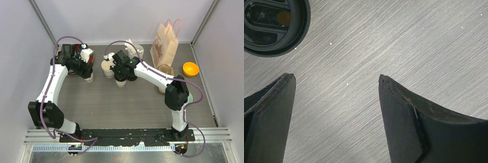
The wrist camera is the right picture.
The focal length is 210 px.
1. distance left right from fingers to the black lid @ <265, 11> in centimeters?
The TCP must translate sideways to align with the black lid @ <265, 11>, by 6.8 centimetres to the left.
2. Is the black lid @ <265, 11> beyond where the jaws end up after a 3 centimetres advance along their pointing direction? (Y/N)
Y
